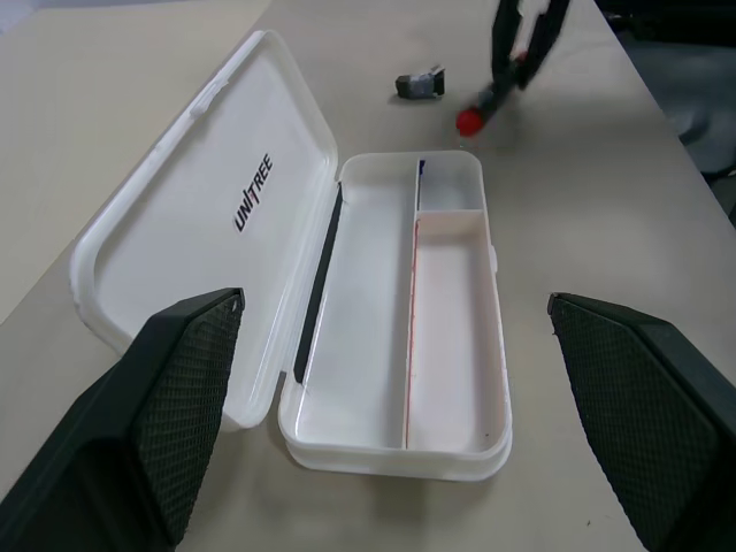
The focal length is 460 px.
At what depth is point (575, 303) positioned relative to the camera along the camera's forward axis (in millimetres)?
93

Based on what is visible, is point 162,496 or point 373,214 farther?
point 373,214

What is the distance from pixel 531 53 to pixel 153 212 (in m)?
0.293

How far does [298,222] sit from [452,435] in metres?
0.138

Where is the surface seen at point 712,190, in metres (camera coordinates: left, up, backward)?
(-0.218, 0.056, -0.281)

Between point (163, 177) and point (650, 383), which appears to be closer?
point (650, 383)

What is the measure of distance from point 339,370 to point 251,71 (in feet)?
0.491

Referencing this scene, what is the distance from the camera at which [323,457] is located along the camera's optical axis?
18.0 cm

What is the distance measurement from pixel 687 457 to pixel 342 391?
6.15 inches

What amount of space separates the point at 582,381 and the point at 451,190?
0.715 feet

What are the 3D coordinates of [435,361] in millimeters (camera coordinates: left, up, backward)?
(-31, -38, -209)

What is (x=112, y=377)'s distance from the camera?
0.207ft

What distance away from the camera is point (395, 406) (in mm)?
197

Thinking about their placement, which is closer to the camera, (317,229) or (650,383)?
(650,383)

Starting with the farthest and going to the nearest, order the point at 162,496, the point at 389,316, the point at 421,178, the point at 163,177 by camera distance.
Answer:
the point at 421,178 > the point at 389,316 > the point at 163,177 > the point at 162,496

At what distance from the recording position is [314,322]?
235mm

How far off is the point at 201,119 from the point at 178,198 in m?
0.036

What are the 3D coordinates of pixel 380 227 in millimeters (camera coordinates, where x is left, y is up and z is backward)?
(-8, 32, -280)

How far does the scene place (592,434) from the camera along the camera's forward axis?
0.272 feet

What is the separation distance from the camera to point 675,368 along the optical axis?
6.4 cm

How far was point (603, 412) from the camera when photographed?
80mm

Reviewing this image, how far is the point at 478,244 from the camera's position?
10.15 inches

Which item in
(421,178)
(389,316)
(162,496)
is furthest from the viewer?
(421,178)
